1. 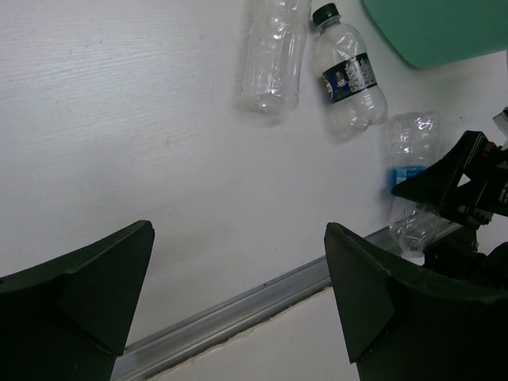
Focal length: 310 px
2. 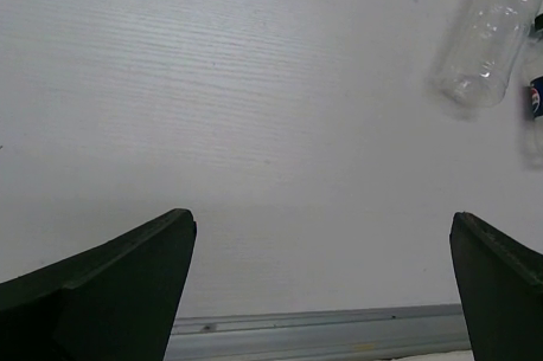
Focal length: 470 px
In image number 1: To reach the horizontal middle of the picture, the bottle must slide left.
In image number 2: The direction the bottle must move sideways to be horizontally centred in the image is left.
